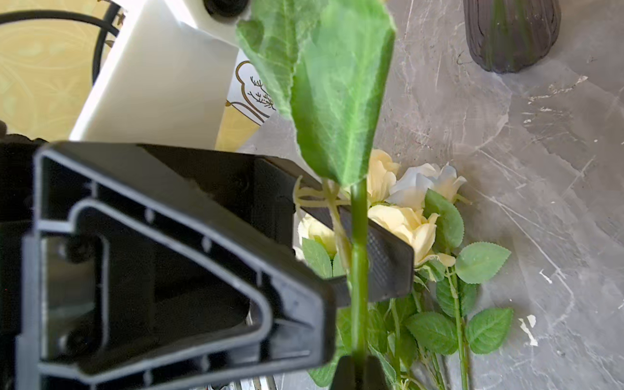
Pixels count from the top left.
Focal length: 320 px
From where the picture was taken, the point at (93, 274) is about 10.3 cm away.
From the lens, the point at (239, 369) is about 8.4 cm away.
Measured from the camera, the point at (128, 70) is 12.0 cm away.
